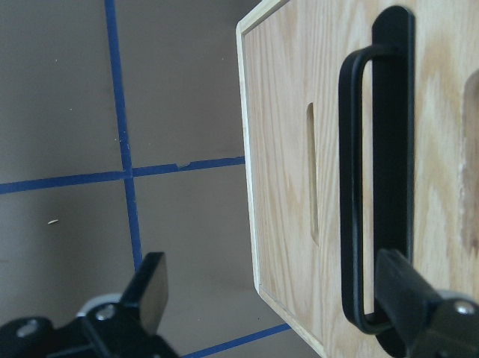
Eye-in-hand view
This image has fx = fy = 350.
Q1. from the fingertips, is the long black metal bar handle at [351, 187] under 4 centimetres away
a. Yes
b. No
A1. b. No

